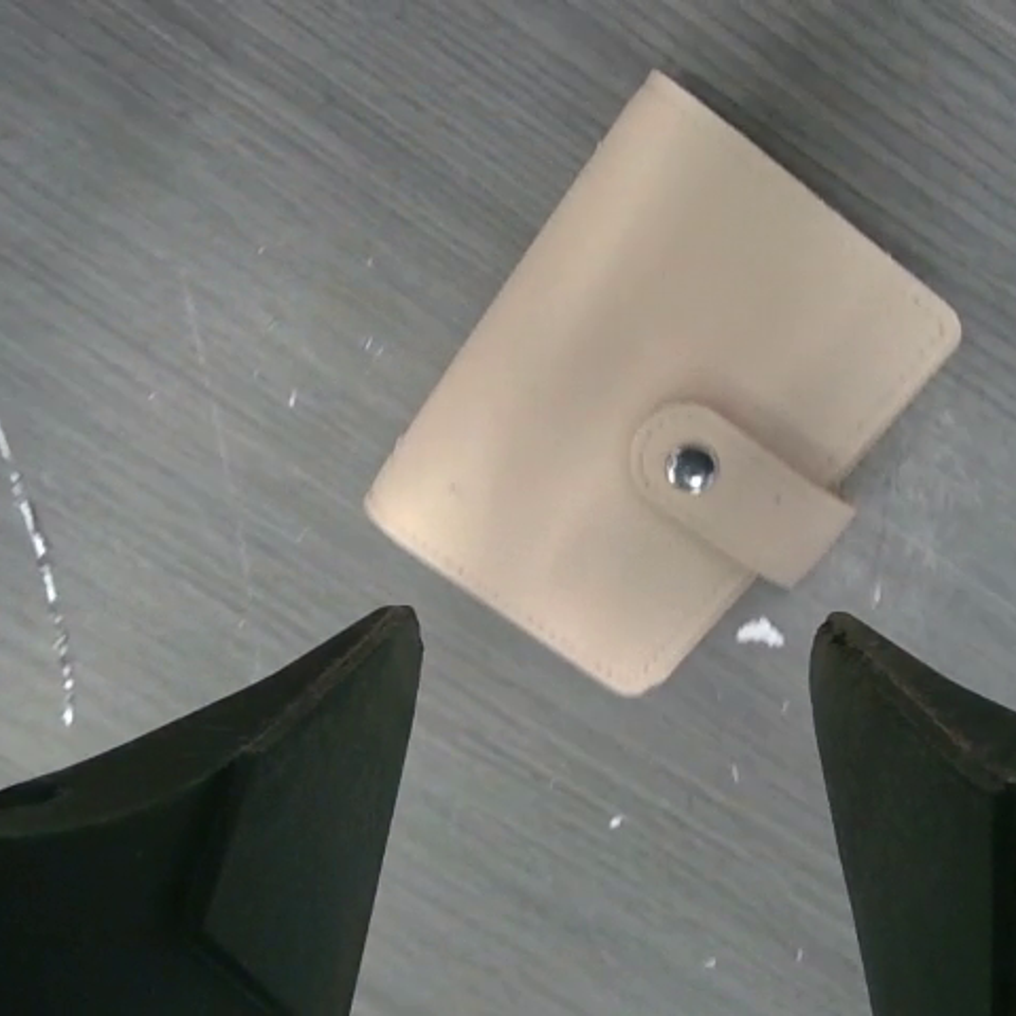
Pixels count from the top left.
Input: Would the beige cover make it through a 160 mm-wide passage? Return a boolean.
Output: True
